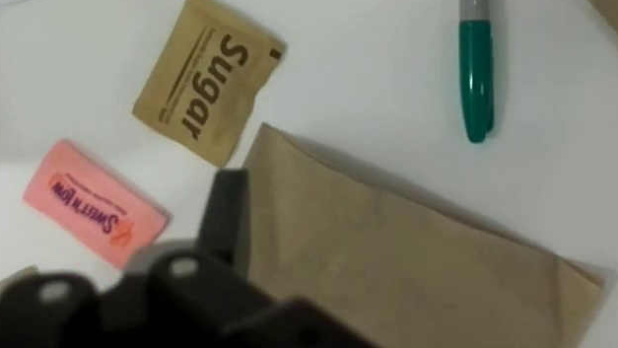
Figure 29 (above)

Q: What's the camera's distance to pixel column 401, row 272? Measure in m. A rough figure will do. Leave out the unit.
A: 0.33
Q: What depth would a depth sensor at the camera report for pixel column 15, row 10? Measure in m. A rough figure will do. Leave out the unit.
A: 0.32
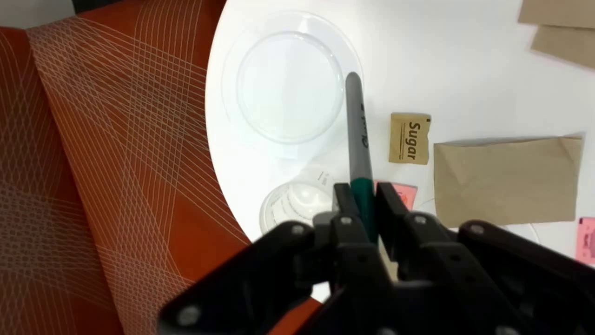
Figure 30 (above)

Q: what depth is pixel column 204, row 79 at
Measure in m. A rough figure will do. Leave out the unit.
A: 0.74
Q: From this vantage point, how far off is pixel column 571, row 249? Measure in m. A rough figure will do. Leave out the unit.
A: 0.44
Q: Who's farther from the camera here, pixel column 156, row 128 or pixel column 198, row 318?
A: pixel column 156, row 128
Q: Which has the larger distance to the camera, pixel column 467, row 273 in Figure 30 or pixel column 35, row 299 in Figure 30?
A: pixel column 35, row 299 in Figure 30
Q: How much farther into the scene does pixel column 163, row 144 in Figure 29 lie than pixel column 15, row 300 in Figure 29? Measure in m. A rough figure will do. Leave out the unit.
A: 0.22
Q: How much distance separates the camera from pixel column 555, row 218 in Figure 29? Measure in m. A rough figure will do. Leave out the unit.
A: 0.32
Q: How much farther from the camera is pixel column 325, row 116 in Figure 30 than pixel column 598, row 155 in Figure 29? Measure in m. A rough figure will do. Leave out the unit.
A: 0.14
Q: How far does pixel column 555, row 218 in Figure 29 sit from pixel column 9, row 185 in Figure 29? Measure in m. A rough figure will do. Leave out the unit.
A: 0.25
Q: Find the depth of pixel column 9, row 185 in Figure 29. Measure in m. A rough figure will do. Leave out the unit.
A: 0.34
